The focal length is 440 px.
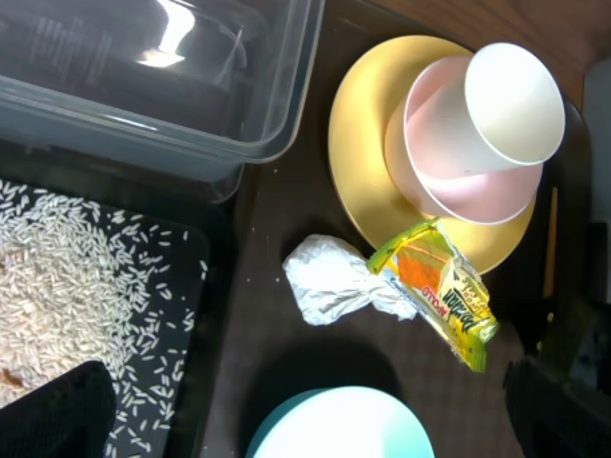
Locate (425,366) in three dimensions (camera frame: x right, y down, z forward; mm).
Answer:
(88, 100, 315)

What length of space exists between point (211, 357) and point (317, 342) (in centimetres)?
6.9

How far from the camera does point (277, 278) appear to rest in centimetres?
28.3

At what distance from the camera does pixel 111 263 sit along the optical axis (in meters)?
0.251

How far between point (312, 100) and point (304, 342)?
0.550ft

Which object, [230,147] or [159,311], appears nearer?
[230,147]

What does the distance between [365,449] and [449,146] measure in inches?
7.88

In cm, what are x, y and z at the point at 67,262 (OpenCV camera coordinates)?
(-13.3, 1.9, 24.2)

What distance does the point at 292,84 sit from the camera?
0.630 ft

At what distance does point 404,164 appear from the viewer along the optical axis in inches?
11.21

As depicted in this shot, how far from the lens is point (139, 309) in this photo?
0.253 meters

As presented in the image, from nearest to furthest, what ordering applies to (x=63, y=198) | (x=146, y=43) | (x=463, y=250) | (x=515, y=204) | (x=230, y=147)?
1. (x=230, y=147)
2. (x=63, y=198)
3. (x=146, y=43)
4. (x=515, y=204)
5. (x=463, y=250)

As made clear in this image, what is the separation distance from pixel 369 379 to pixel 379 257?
9.5 cm

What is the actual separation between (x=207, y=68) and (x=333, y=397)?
8.71 inches

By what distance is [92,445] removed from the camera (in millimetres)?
87

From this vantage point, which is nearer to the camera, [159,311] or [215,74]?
[159,311]

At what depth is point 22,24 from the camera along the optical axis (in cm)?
24.7

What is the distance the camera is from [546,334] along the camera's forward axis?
26.6 centimetres

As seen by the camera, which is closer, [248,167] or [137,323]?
[137,323]

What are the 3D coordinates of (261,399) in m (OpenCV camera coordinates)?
(-0.027, 0.106, 0.269)

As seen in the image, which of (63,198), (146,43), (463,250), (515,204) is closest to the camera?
(63,198)

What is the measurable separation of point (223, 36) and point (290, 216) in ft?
0.420

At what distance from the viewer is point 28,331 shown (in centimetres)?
22.9
